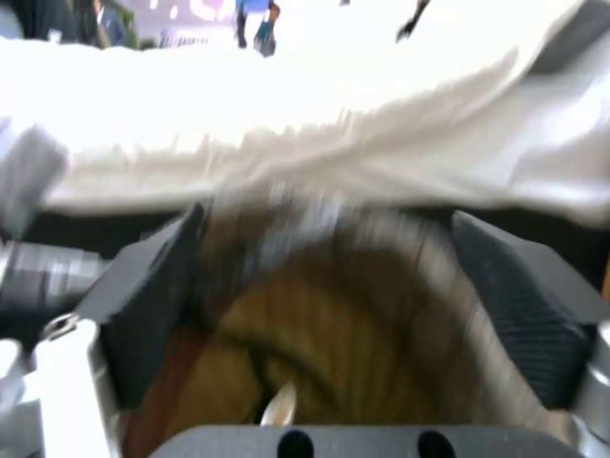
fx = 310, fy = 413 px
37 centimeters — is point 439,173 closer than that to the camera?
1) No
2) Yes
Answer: 1
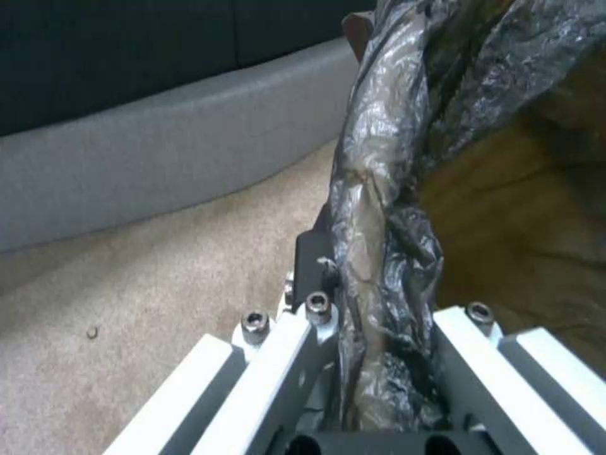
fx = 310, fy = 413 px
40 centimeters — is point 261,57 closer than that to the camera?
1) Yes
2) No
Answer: 2
